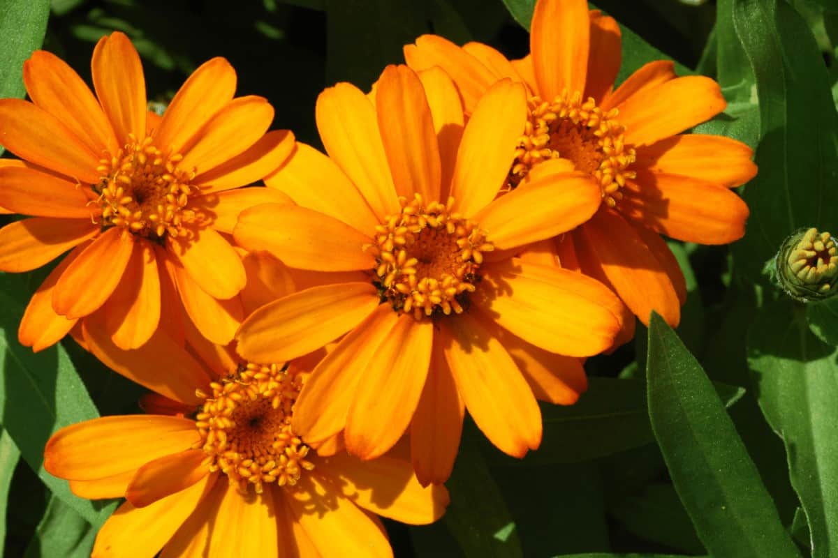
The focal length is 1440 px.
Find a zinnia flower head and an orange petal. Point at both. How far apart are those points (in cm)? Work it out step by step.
Zinnia flower head: pixel (424, 273), depth: about 16.3 cm
Orange petal: pixel (116, 445), depth: about 16.0 cm
Difference across the image: about 3.9 cm
Depth difference = 16.3 - 16.0 = 0.3 cm
Distance = sqrt(difference across the image^2 + depth difference^2) = sqrt(3.9^2 + 0.3^2) = 3.9 cm
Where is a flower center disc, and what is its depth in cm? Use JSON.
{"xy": [575, 141], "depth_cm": 17.1}
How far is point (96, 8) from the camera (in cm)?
21.3
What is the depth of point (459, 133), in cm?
16.7
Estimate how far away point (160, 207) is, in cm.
16.8
